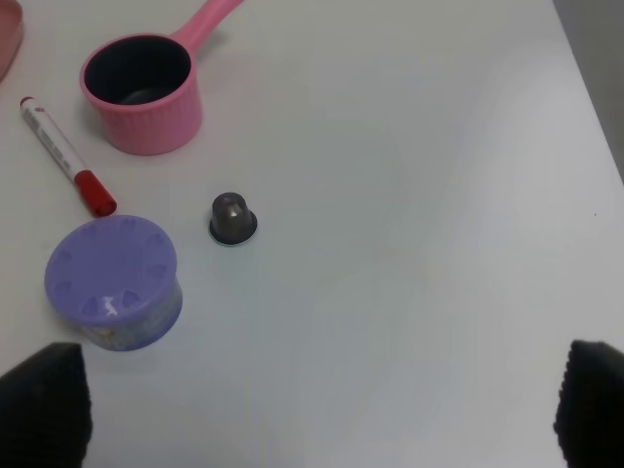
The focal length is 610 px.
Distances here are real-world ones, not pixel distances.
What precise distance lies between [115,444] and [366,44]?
0.413 m

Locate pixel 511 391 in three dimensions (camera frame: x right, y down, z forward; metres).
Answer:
(0.123, 0.097, 0.381)

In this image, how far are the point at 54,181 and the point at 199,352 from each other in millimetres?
195

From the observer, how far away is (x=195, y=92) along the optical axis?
487mm

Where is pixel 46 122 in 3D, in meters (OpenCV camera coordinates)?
(-0.215, -0.090, 0.504)

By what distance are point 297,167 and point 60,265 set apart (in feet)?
0.653

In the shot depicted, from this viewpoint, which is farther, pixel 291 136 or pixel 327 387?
pixel 291 136

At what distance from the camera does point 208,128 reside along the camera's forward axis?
0.521m

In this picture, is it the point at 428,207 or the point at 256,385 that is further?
the point at 428,207

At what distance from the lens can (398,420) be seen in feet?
1.215

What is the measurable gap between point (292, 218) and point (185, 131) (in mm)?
117

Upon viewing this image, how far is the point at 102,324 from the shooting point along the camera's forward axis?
352 millimetres

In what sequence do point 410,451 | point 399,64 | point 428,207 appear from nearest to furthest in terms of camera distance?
point 410,451 → point 428,207 → point 399,64

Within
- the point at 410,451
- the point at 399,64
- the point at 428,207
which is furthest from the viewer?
the point at 399,64

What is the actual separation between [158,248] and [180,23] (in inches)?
12.33

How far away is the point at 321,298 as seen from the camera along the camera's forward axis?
0.421m

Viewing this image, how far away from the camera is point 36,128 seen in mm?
503

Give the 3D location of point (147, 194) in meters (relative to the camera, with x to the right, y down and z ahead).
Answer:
(-0.127, -0.031, 0.477)

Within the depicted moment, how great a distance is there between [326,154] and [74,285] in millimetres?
226

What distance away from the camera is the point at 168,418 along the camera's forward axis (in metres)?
0.372

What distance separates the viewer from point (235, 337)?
0.404m

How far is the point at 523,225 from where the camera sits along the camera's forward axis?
458 mm

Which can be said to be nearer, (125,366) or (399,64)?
(125,366)
